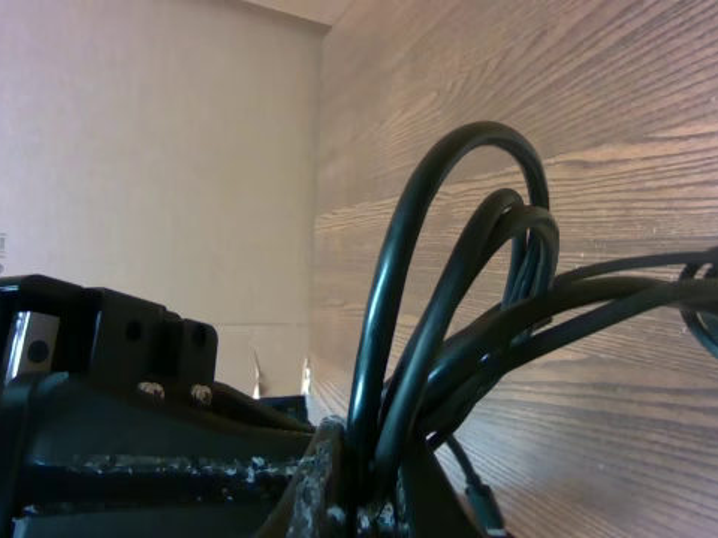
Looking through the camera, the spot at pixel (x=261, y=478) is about 0.111 m away.
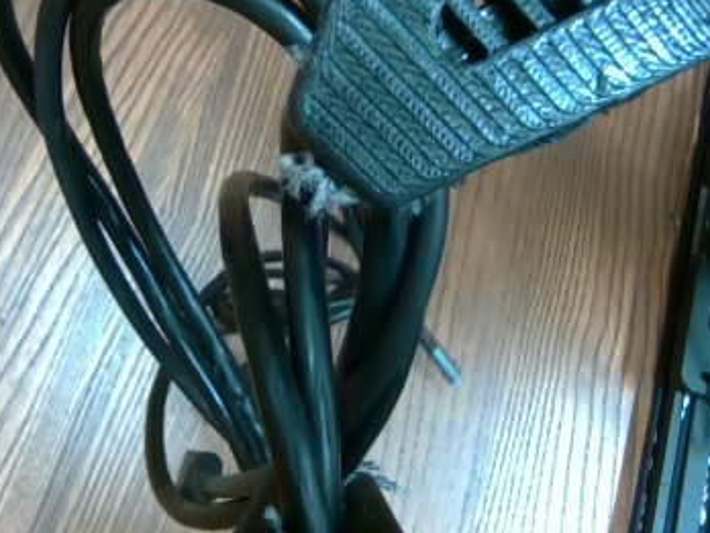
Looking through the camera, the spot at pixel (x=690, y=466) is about 0.357 m away.
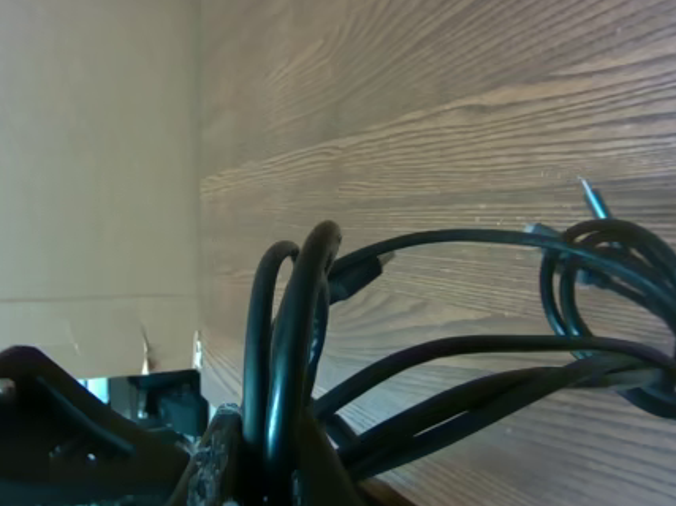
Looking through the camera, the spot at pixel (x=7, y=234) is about 0.786 m away.
